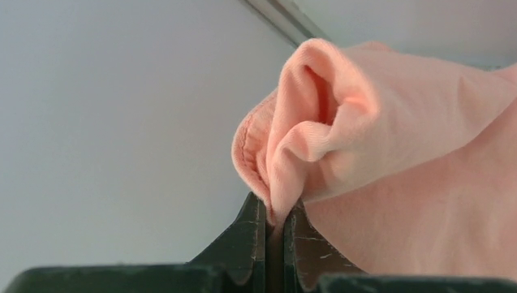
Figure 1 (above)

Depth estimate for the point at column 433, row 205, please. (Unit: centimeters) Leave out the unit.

19

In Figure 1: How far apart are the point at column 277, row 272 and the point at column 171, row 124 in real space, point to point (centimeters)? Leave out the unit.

33

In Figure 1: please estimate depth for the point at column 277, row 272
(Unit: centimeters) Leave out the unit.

9

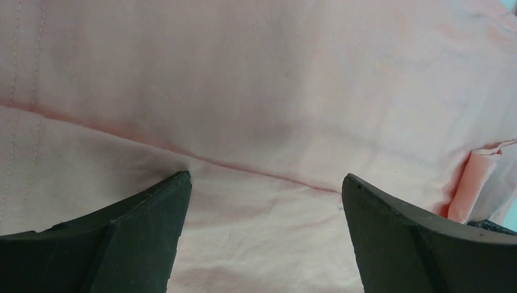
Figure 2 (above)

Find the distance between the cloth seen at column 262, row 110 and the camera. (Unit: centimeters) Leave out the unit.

16

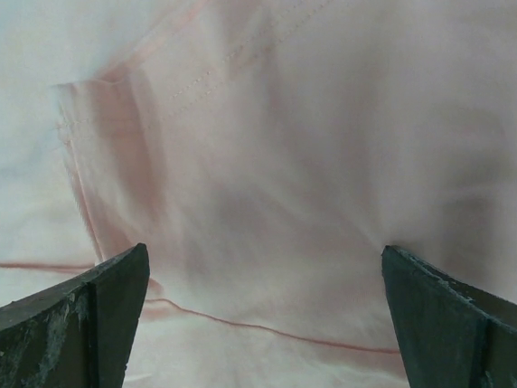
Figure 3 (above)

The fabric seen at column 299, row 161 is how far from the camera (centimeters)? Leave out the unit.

15

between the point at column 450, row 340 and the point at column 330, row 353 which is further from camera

point at column 330, row 353

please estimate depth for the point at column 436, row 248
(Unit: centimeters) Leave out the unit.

14

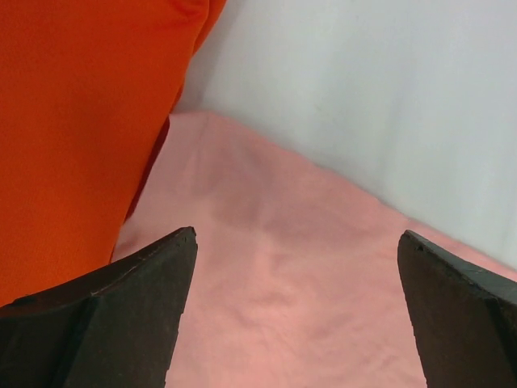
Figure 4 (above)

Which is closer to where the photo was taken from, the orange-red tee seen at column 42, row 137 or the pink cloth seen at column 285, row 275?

orange-red tee

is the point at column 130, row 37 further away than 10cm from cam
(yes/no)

yes

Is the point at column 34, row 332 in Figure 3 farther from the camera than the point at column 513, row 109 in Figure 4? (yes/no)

no

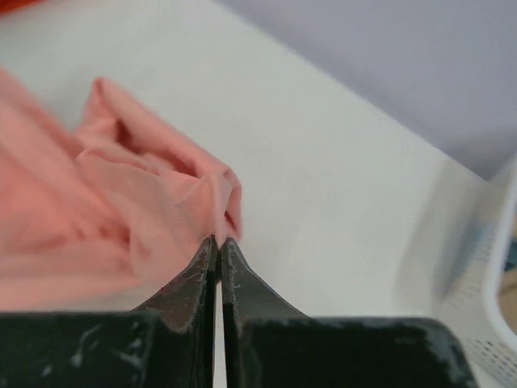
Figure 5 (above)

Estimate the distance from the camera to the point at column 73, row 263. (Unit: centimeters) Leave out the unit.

28

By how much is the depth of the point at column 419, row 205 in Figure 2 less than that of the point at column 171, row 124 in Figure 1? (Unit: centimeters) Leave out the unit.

10

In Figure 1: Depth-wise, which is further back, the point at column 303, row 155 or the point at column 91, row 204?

point at column 91, row 204

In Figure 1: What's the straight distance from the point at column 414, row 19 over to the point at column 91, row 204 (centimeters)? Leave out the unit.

37

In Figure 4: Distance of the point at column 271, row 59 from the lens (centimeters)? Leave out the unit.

20

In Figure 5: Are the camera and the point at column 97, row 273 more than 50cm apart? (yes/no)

no

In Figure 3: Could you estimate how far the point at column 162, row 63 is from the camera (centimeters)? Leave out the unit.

17

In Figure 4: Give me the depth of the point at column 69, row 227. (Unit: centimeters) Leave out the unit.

16

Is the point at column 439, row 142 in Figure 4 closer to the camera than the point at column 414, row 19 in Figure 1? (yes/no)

yes

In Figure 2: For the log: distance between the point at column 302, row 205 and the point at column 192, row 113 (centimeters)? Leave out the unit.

11

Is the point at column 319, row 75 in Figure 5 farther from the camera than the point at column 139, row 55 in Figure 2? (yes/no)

yes

